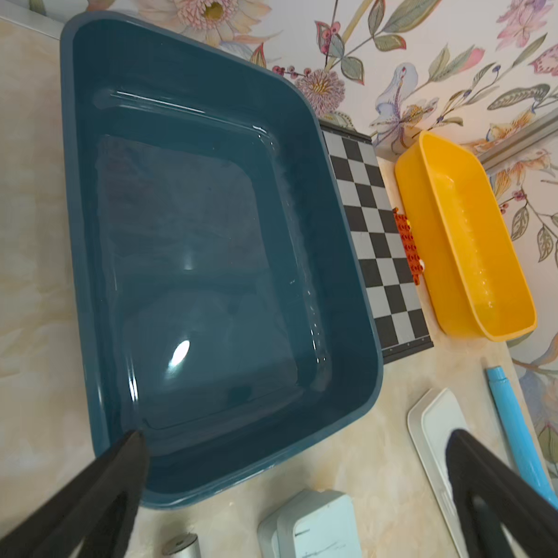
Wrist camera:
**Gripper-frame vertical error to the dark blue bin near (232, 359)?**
Down: 0.113 m

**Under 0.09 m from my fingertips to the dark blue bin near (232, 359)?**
Nope

